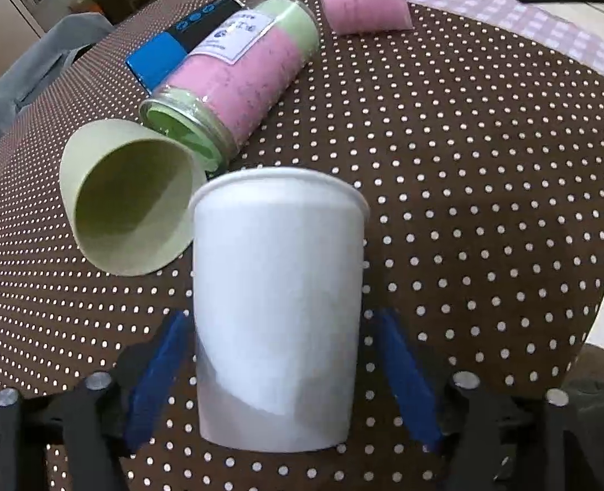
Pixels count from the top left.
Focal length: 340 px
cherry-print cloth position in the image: Cherry-print cloth not found
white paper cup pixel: column 277, row 320
